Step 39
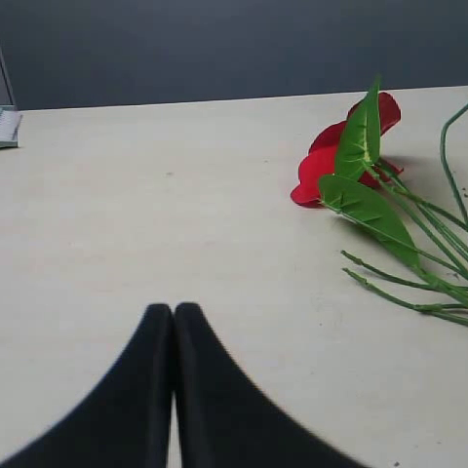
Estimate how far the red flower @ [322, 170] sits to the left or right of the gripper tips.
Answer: 13.9 cm to the right
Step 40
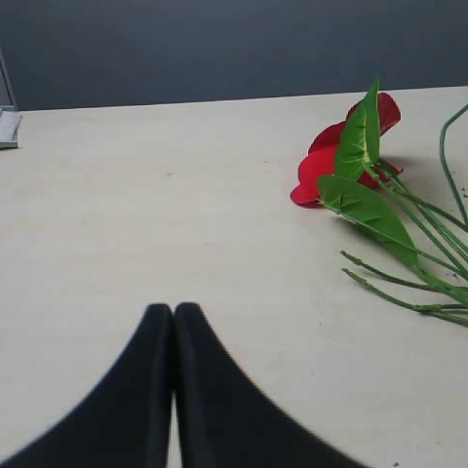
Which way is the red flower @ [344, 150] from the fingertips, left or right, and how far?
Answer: 14.5 cm to the right
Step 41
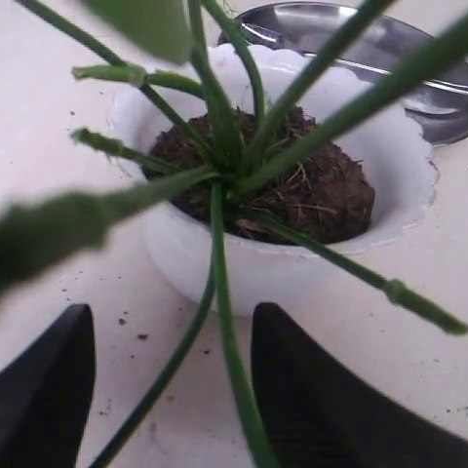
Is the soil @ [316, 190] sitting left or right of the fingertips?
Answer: right
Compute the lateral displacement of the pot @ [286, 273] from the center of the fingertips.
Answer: 4.0 cm to the right
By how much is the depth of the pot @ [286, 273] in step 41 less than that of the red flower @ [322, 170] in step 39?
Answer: 26.4 cm
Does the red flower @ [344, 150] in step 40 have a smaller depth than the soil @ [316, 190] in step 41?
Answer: no
